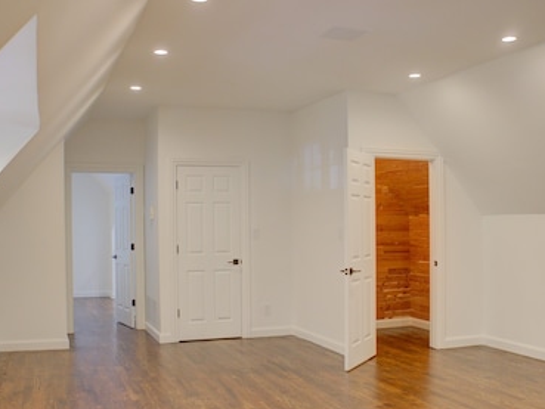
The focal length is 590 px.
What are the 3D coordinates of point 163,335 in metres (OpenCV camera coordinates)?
(-1.26, 1.51, 6.72)

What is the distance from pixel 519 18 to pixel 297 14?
4.85 feet

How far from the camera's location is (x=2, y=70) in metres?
2.31

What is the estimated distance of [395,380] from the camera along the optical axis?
5.18m

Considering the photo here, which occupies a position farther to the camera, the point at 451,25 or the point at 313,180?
the point at 313,180

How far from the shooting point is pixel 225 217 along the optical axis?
23.2 ft

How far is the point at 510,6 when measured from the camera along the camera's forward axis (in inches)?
149

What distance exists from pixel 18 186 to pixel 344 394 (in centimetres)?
368

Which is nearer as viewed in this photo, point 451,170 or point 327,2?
point 327,2

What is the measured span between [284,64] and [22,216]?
3.43m

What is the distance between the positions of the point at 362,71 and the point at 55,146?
337 cm

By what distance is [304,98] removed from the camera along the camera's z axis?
21.2ft

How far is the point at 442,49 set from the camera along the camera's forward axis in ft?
15.3

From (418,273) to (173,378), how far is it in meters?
4.08

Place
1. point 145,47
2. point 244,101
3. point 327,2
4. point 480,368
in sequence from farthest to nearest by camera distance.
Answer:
point 244,101 → point 480,368 → point 145,47 → point 327,2

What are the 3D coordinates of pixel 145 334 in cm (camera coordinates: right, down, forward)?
(-160, 164, 734)

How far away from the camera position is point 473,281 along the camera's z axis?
663 centimetres

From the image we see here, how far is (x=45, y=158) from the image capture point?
6421mm

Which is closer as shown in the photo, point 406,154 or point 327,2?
point 327,2

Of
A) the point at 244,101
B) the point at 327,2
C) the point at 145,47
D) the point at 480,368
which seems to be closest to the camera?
the point at 327,2

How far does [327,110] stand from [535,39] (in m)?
2.44

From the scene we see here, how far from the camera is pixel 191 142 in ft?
22.7

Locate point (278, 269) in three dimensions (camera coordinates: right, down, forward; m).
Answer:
(0.07, 0.80, 7.21)
